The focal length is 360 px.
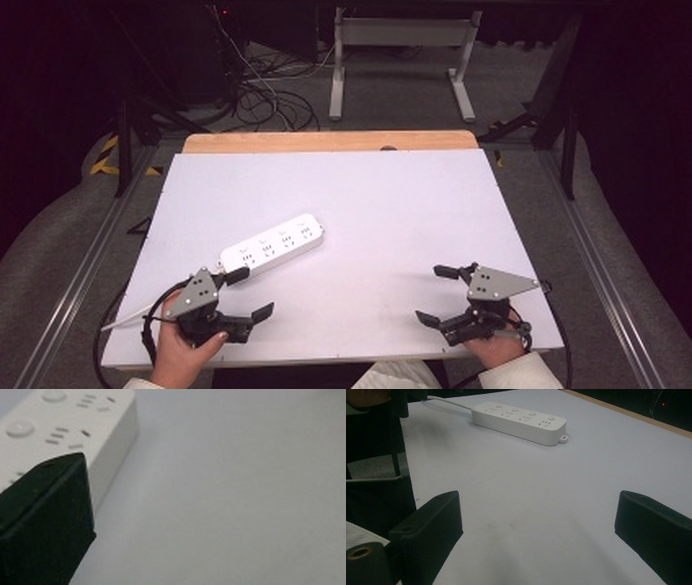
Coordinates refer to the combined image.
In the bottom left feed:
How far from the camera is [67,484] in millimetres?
89

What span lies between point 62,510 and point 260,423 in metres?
0.230

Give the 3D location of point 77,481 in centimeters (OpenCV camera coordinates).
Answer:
(-2.4, -0.1, 9.4)

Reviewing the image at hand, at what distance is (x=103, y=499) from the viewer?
217 millimetres

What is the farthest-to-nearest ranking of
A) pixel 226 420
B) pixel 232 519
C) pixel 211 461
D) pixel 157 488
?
pixel 226 420 → pixel 211 461 → pixel 157 488 → pixel 232 519

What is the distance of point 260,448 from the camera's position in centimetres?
26.0

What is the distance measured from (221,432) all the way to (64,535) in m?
0.206

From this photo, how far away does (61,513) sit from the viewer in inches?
3.39

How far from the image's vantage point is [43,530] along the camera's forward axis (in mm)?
79

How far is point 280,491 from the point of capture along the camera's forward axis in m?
0.223

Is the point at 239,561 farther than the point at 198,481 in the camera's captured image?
No

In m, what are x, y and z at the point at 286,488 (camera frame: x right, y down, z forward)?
(0.074, 0.001, 0.225)

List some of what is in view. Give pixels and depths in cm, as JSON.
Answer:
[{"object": "strip", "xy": [27, 447], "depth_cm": 20.3}]

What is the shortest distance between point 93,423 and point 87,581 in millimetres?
97

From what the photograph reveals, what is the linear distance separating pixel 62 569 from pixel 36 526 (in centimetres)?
1.5

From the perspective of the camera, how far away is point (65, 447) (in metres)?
0.204

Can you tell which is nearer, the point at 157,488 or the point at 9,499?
the point at 9,499

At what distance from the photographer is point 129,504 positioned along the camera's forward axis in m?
0.214
